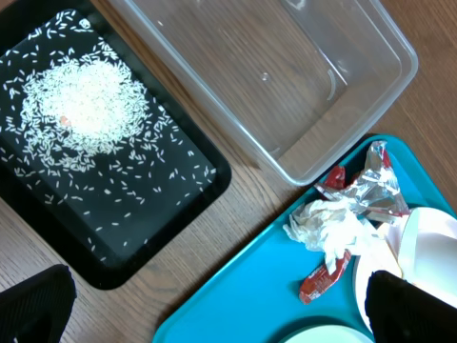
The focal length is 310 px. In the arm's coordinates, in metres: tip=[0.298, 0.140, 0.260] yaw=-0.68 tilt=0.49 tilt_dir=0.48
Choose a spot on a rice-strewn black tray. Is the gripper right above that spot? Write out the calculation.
Rice-strewn black tray: pixel (110, 211)
Where the gripper would land: (171, 199)
Offset right in the picture: about -0.067 m
Offset up in the picture: about -0.013 m
Picture right, in the arm's axes = (cos(yaw), sin(yaw)) = (cos(-0.68), sin(-0.68)) = (0.778, -0.629)
Picture up, in the arm's axes = (-sin(yaw), cos(yaw)) = (0.629, 0.778)
Move = offset right * picture right + offset up * picture up = -0.067 * (0.778, -0.629) + (-0.013) * (0.629, 0.778) = (-0.060, 0.032) m
Goal = tip + move = (0.298, 0.140) + (-0.060, 0.032) = (0.238, 0.172) m
Length of the move = sqrt((-0.060)^2 + 0.032^2) = 0.068 m
Lined up (within 0.02 m)? 0.068 >= 0.02, so no
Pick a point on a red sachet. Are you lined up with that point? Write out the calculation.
Red sachet: pixel (318, 281)
Where the gripper would land: (171, 199)
Offset right in the picture: about 0.177 m
Offset up in the picture: about -0.101 m
Picture right, in the arm's axes = (cos(yaw), sin(yaw)) = (cos(-0.68), sin(-0.68)) = (0.778, -0.629)
Picture up, in the arm's axes = (-sin(yaw), cos(yaw)) = (0.629, 0.778)
Move = offset right * picture right + offset up * picture up = 0.177 * (0.778, -0.629) + (-0.101) * (0.629, 0.778) = (0.074, -0.190) m
Goal = tip + move = (0.298, 0.140) + (0.074, -0.190) = (0.372, -0.050) m
Length of the move = sqrt(0.074^2 + (-0.190)^2) = 0.204 m
Lined up (within 0.02 m)? 0.204 >= 0.02, so no
